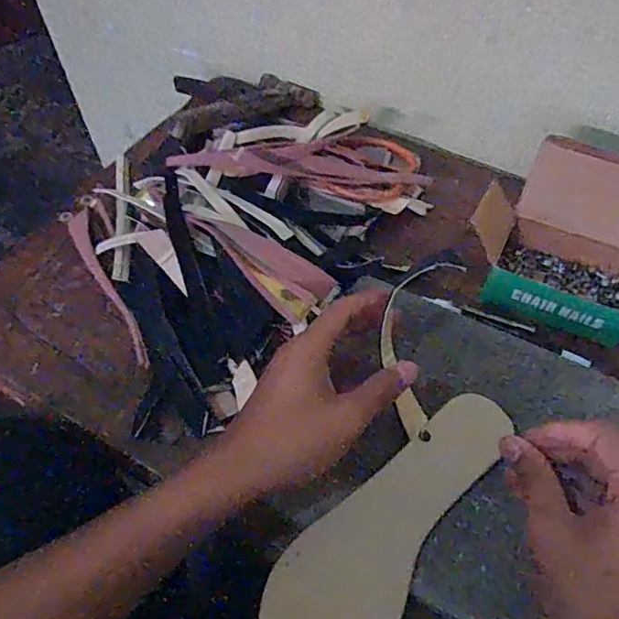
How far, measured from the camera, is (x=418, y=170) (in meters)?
0.55

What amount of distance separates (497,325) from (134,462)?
0.32 metres

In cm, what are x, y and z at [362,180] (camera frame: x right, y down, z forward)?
(5.1, -12.4, 52.3)

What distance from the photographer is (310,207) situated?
20.29 inches

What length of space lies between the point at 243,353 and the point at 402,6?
0.38 metres

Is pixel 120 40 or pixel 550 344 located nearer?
pixel 550 344

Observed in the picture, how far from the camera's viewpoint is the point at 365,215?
51.1cm

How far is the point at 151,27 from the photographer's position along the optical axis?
69.4 centimetres

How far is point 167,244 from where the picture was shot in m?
0.46

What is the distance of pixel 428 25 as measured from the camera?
53.6 cm

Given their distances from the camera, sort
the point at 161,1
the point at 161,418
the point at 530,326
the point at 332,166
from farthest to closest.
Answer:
the point at 161,1 > the point at 332,166 > the point at 530,326 > the point at 161,418

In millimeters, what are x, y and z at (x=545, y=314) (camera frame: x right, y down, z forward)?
(199, 4, 458)

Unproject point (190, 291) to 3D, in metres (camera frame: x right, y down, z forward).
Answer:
(-0.100, -0.015, 0.454)

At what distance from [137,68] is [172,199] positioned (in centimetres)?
35.1

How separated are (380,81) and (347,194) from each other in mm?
166

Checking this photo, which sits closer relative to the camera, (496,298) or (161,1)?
(496,298)

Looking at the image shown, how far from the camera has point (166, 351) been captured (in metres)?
0.44

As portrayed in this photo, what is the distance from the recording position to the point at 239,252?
443 mm

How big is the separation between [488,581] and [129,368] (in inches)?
12.23

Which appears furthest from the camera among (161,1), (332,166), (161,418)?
(161,1)

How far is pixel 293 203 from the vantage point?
515mm

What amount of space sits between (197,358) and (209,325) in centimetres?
2.8
